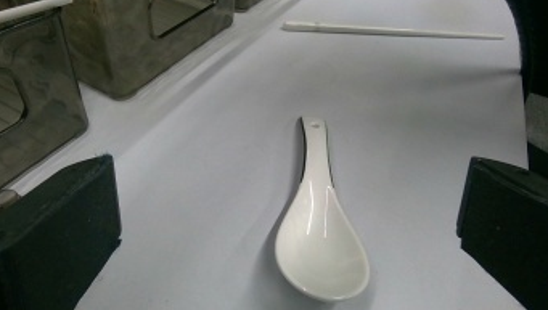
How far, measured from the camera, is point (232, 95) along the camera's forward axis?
0.843 feet

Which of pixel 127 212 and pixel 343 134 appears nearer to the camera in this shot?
pixel 127 212

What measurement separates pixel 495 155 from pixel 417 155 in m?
0.062

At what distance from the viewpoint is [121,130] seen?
0.217 m

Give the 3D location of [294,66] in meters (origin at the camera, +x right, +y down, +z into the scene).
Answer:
(0.017, -0.075, 0.294)

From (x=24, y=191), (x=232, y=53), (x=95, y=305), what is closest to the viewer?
(x=95, y=305)

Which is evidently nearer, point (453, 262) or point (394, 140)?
point (453, 262)

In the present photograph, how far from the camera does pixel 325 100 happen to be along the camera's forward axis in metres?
0.270

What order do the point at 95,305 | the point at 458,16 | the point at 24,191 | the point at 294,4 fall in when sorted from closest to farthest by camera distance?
the point at 95,305, the point at 24,191, the point at 294,4, the point at 458,16

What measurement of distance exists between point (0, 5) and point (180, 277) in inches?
6.97

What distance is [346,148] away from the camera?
0.237 meters

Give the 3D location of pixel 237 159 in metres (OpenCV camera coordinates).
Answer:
(-0.023, 0.003, 0.216)

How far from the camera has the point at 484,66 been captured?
0.342 meters

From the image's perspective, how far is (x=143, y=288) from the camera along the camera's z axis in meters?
0.156

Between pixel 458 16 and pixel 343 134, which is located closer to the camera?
pixel 343 134

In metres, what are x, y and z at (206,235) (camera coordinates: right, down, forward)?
(-0.035, 0.041, 0.178)

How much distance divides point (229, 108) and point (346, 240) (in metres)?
0.123

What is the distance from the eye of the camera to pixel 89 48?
0.690 feet

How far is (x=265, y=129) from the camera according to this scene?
0.781ft

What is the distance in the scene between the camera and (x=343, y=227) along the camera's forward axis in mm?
184

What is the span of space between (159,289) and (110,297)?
0.021 m

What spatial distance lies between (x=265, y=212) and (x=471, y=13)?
39.4 centimetres

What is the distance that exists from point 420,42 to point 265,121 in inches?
8.37
